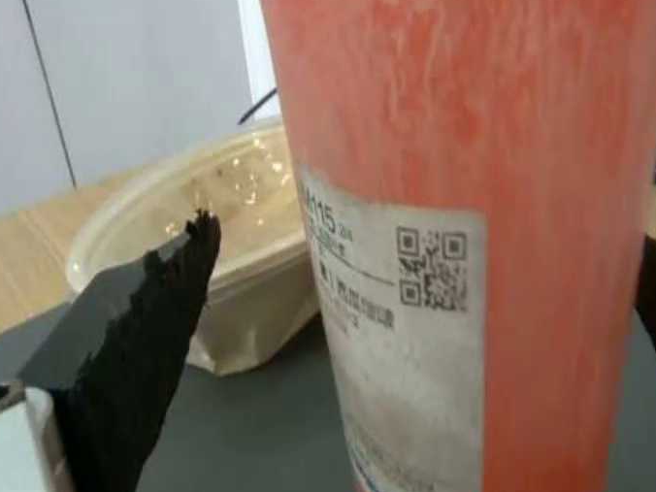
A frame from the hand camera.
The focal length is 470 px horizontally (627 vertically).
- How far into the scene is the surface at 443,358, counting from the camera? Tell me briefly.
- 0.078m.
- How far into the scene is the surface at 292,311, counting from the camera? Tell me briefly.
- 0.255m.
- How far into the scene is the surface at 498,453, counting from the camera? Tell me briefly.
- 0.082m.
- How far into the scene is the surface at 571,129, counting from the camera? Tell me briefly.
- 0.059m.
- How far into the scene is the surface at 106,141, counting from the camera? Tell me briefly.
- 0.976m.
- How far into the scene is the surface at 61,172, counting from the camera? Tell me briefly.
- 0.941m.
